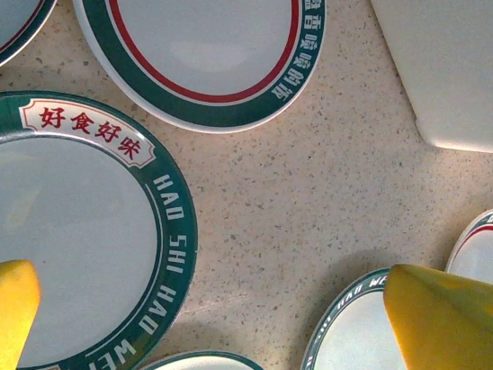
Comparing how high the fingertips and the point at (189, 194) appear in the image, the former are lower.
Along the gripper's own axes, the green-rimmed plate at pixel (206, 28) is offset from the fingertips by 0.4 centimeters to the left, 4.0 centimeters up and 18.4 centimeters forward.
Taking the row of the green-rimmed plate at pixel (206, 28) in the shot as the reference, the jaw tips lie below it.
